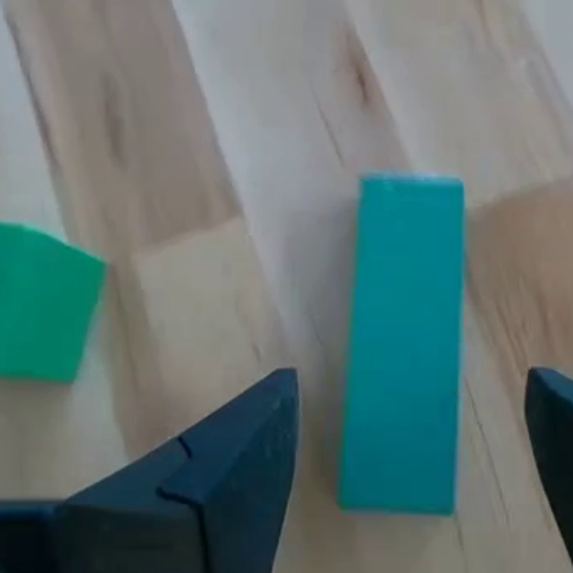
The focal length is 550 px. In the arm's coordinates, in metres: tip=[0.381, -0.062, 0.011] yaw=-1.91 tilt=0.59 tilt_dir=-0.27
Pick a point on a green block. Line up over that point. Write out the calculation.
Green block: pixel (399, 449)
Where the gripper would land: (417, 391)
Offset right in the image ~ -0.004 m
Offset up in the image ~ -0.012 m
Image right, in the arm's axes = (cos(yaw), sin(yaw)) = (cos(-1.91), sin(-1.91)) = (-0.333, -0.943)
Image up, in the arm's axes = (-sin(yaw), cos(yaw)) = (0.943, -0.333)
Move = offset right * image right + offset up * image up = -0.004 * (-0.333, -0.943) + (-0.012) * (0.943, -0.333) = (-0.010, 0.008) m
New position = tip + move = (0.381, -0.062) + (-0.010, 0.008) = (0.371, -0.054) m
Distance to move = sqrt((-0.010)**2 + 0.008**2) = 0.013 m
Lined up already (within 0.02 m)? 0.013 < 0.02, so yes
